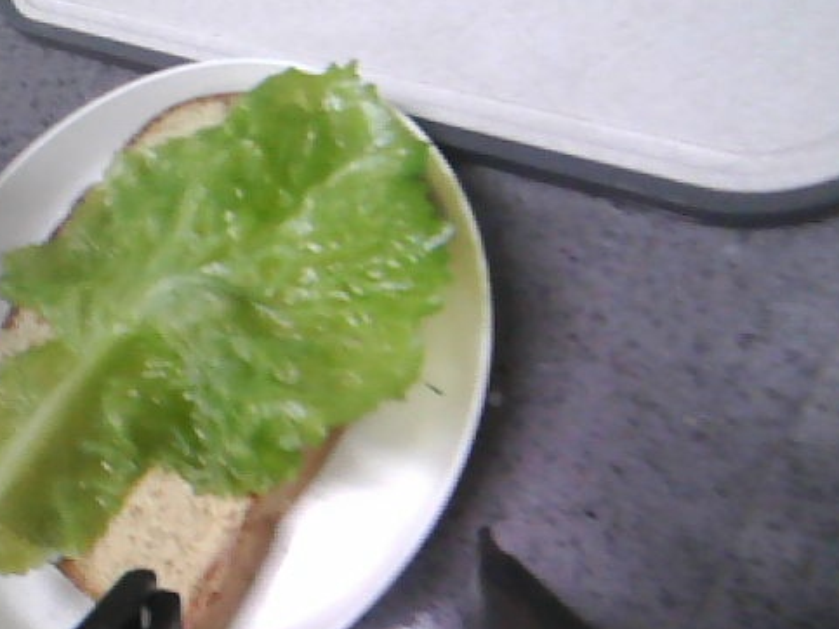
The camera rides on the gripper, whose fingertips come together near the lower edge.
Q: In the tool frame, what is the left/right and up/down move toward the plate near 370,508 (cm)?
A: right by 1.3, down by 3.1
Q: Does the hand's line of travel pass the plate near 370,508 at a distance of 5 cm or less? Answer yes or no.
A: Yes
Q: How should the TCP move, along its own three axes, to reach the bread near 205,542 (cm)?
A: left by 2.7, down by 3.7, forward by 8.5
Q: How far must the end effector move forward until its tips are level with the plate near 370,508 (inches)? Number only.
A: 3.6
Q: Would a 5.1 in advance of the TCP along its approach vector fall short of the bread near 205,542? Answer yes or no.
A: No
